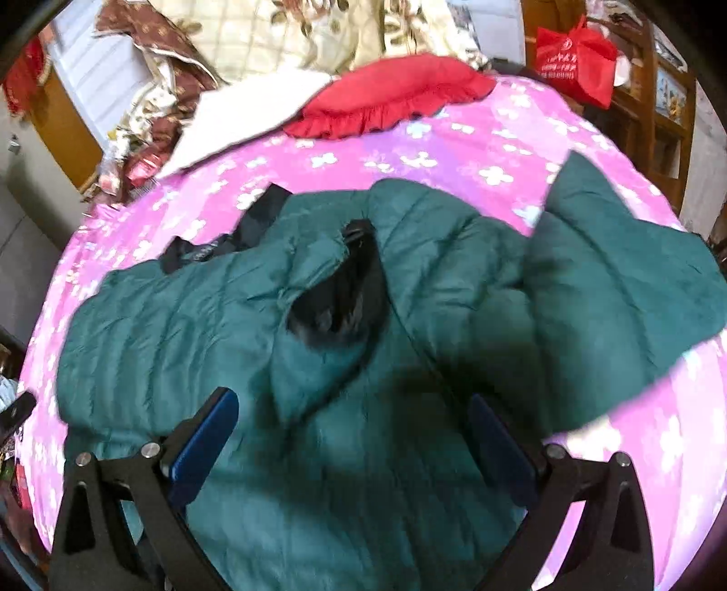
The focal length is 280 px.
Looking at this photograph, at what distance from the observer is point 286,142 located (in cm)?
41.4

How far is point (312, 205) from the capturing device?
0.749 ft

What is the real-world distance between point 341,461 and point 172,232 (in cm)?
40.4

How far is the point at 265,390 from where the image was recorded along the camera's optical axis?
0.145 m

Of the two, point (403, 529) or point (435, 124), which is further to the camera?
point (435, 124)

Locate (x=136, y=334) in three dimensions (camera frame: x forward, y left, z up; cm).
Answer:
(18.0, 17.7, -2.0)

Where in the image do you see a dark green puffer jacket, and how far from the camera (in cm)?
[409,318], 15.7 cm

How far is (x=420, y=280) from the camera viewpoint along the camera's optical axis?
0.165 meters

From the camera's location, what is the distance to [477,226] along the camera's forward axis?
178 millimetres

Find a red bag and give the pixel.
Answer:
(577, 54)

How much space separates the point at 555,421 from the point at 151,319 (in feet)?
0.863

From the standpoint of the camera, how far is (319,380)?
5.43 inches

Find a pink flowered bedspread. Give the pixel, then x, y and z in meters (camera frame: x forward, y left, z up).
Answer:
(477,150), at (0.278, -0.157, 0.199)

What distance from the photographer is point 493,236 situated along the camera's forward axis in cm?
17.2

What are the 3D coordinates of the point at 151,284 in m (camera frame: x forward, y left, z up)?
(0.209, 0.184, 0.024)

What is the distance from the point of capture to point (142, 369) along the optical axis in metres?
0.158

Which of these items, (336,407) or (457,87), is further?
(457,87)

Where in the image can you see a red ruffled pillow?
(390, 95)

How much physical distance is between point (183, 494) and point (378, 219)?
19.7 centimetres

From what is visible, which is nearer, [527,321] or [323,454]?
[527,321]

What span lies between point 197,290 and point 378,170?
23.5cm
